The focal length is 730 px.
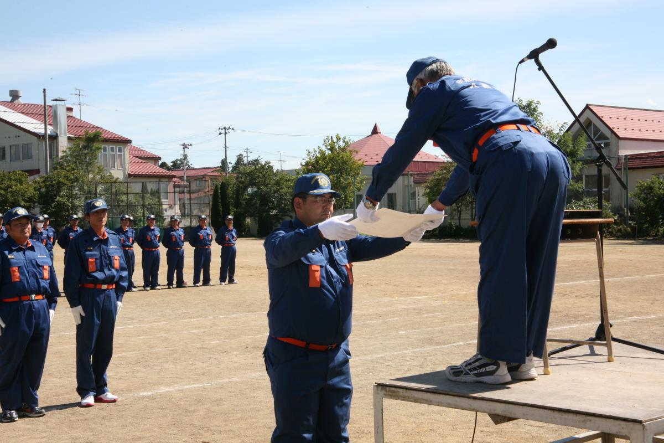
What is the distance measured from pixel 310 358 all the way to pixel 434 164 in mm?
61192

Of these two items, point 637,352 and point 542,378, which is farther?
point 637,352

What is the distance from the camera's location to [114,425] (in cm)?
709

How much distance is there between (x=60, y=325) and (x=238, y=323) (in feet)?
11.4

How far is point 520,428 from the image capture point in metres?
6.64

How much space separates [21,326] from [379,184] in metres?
5.38

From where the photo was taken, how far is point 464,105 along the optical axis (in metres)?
3.67

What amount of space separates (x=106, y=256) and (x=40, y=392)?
1.84m

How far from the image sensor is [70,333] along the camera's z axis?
42.4 feet

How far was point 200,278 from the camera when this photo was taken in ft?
75.5

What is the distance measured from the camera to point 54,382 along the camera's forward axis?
9.10 m

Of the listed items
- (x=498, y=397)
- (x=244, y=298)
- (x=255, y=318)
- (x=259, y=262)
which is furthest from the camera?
(x=259, y=262)

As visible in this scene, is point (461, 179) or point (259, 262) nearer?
point (461, 179)

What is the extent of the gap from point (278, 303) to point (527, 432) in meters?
3.24

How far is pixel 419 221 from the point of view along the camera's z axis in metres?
4.32

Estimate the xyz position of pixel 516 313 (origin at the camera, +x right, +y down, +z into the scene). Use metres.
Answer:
(0.90, 0.45, 3.56)

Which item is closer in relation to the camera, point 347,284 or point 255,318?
point 347,284

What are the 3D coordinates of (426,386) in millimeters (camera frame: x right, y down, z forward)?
(483, 843, 3736)

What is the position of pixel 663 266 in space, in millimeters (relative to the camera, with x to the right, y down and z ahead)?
(9979, 1357, 21938)

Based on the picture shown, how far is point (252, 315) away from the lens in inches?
576

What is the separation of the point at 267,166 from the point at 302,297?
60.4 meters

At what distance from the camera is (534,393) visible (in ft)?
11.5

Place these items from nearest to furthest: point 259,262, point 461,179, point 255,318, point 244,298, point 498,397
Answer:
point 498,397
point 461,179
point 255,318
point 244,298
point 259,262
